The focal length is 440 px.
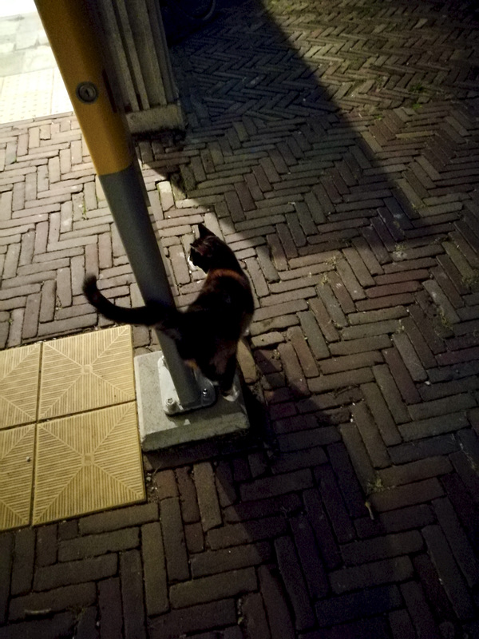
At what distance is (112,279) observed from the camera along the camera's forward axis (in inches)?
133

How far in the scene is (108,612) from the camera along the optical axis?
2.07m

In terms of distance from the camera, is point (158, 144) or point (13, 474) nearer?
point (13, 474)

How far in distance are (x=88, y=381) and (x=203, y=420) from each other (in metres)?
0.86

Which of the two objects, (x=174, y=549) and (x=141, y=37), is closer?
(x=174, y=549)

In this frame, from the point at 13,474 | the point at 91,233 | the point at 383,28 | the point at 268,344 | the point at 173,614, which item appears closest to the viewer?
the point at 173,614

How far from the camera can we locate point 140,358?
2.83 meters

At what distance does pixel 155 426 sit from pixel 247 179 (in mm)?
2531

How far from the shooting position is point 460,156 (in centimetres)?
414

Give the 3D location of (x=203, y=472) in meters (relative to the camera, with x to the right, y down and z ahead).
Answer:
(-0.21, 0.86, 2.47)

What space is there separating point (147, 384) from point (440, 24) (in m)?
6.30

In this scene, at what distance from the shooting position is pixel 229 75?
5.28 meters

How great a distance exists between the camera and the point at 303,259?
11.3ft

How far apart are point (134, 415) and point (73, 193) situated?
238 centimetres

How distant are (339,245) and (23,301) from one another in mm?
2480

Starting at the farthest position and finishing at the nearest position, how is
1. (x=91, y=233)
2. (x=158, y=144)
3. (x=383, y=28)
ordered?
(x=383, y=28) → (x=158, y=144) → (x=91, y=233)

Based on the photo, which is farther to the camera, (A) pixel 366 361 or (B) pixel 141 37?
(B) pixel 141 37

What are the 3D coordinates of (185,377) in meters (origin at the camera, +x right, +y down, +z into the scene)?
(-0.29, 0.31, 2.34)

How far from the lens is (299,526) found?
227cm

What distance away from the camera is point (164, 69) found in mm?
4121

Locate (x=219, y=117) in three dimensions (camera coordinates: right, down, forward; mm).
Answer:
(-212, -2194, 4738)

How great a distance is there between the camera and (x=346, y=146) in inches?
169

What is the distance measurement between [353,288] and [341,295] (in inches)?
4.5
